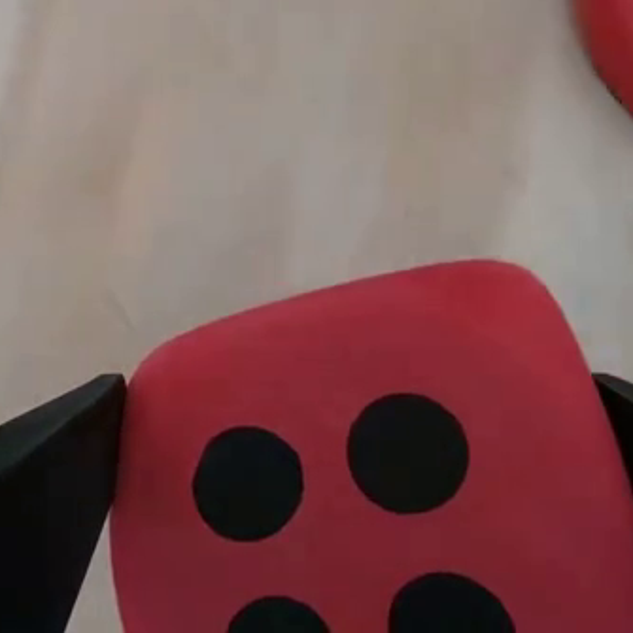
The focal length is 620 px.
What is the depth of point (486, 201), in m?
0.23
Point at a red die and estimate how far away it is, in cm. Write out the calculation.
Position in the image: (375, 484)
Endpoints: (123, 447), (615, 447)
Span in the image = 615 − 123 = 492 px
Physical span ≈ 7.1 cm
Distance from the camera = focal length × physical span ÷ span in the image = 620 × 7.1 ÷ 492 = 8.9 cm
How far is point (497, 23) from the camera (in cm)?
23.1
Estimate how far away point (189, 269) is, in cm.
22.5
